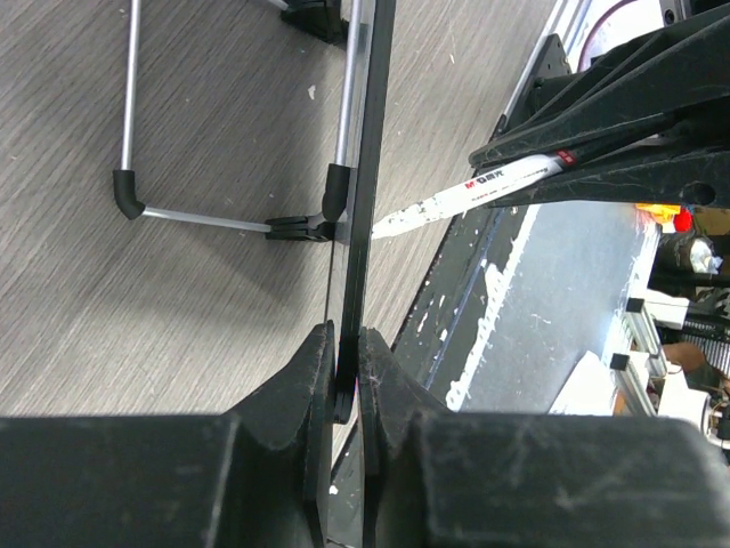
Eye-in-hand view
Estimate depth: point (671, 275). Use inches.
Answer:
126.0 inches from the camera.
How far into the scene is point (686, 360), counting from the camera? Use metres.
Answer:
Looks like 3.010 metres.
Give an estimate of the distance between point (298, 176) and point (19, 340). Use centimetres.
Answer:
Roughly 19.3 centimetres.
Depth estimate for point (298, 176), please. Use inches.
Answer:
About 13.5 inches.
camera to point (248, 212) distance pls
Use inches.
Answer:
It's 12.5 inches away.
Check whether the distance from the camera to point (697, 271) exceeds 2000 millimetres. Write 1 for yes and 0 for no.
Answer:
1
